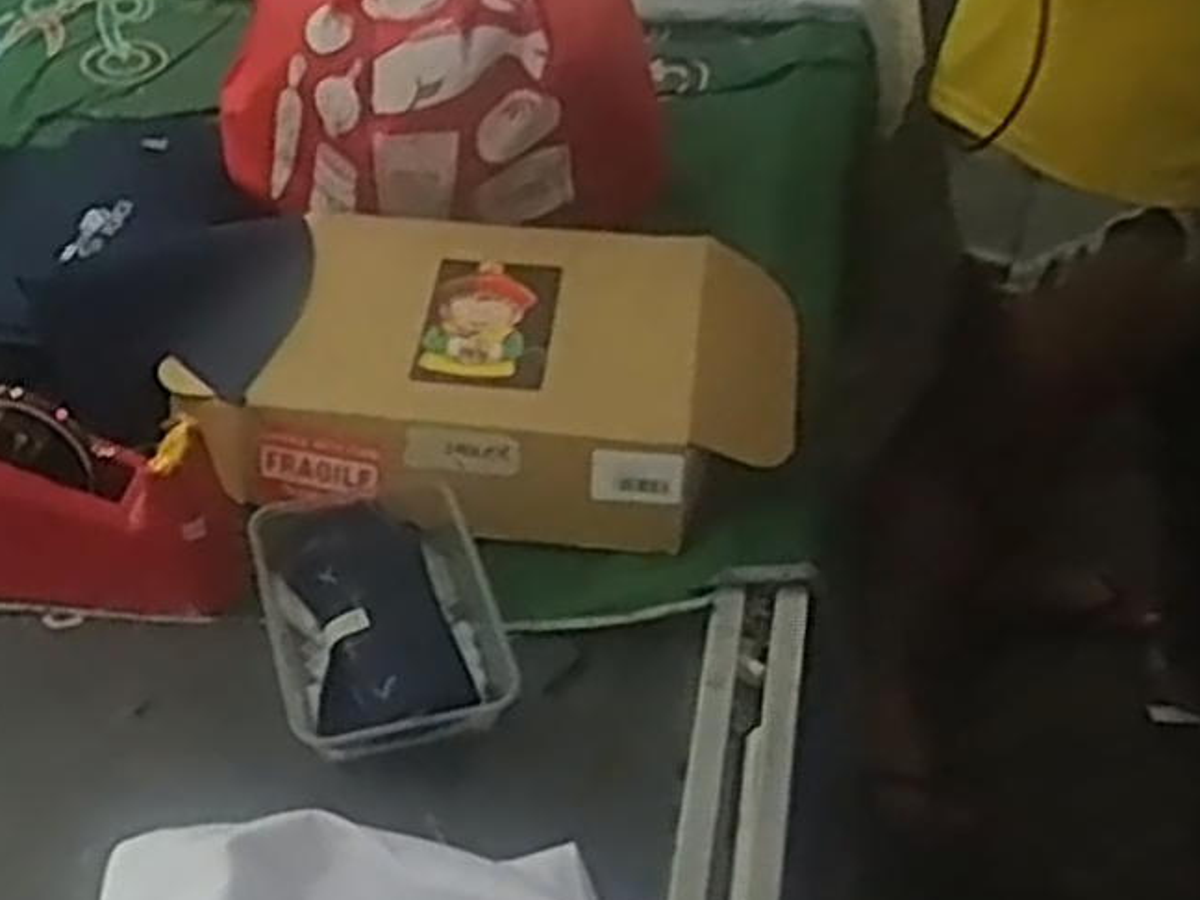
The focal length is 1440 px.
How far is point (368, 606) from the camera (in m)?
0.783
